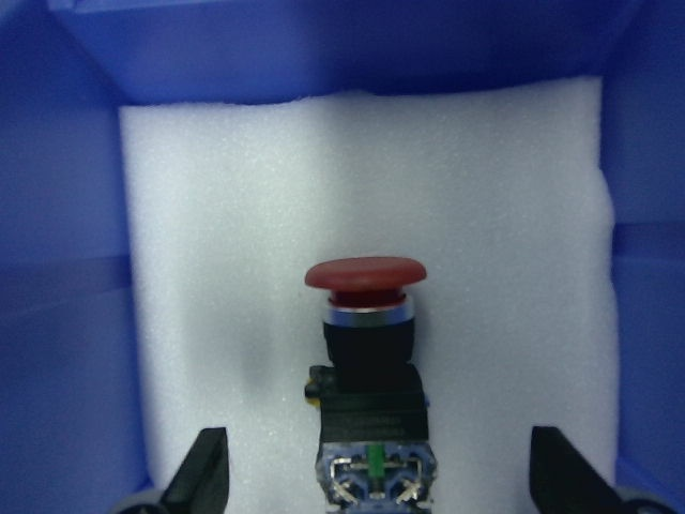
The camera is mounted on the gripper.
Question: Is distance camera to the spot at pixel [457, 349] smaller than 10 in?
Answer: Yes

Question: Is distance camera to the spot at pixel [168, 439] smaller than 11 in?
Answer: Yes

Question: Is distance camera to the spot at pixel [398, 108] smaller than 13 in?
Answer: Yes

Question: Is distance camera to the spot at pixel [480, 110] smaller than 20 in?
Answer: Yes

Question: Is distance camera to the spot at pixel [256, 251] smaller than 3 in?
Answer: No

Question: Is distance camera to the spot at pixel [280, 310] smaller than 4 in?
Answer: No

